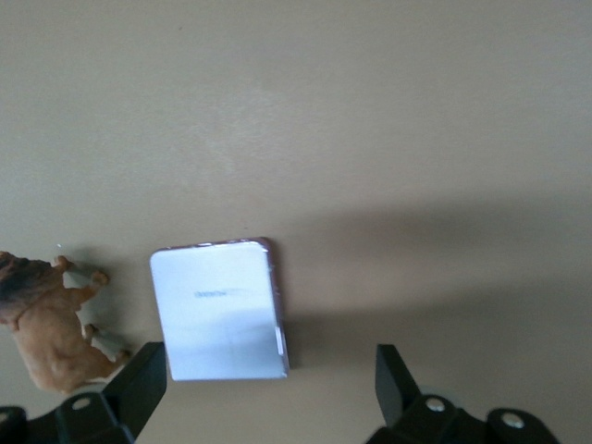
The range from the camera to the spot at 135,59 is 8.5 inches.
The vector from the spot at 338,302 to the spot at 135,59 has a length of 7.6 inches.
Relative to the camera, the spot at 338,302 sits at a depth of 8.6 inches.
In this image, the spot at 370,381 is behind the spot at 390,413 by roughly 3.9 inches.
The spot at 270,156 is at a depth of 8.4 inches.
Straight-line distance, the spot at 390,413 to the spot at 514,173: 5.8 inches.
Straight-line distance, the spot at 557,318 to the spot at 270,156: 7.5 inches.
From where the picture was taken, the spot at 557,318 is about 8.0 inches away.
